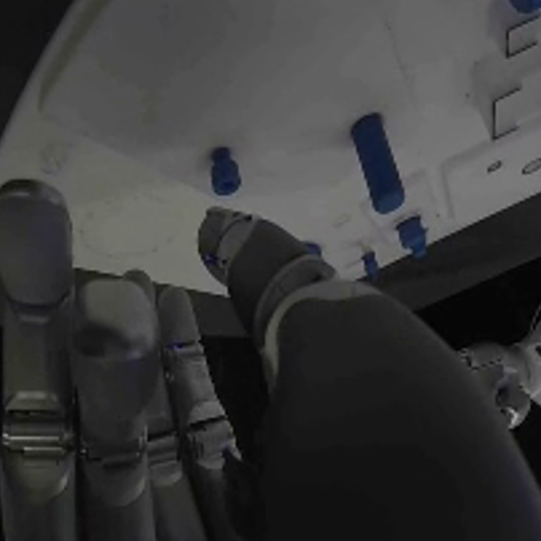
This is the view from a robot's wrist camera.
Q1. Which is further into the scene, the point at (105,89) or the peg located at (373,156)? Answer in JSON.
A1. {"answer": "peg located at (373,156)"}

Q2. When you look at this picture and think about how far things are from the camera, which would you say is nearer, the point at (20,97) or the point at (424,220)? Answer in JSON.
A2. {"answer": "point at (20,97)"}

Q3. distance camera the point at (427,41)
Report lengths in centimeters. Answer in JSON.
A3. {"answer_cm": 14.8}

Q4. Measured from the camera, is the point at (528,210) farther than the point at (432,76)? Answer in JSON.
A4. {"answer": true}

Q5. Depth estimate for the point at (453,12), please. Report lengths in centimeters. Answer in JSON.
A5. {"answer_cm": 13.4}

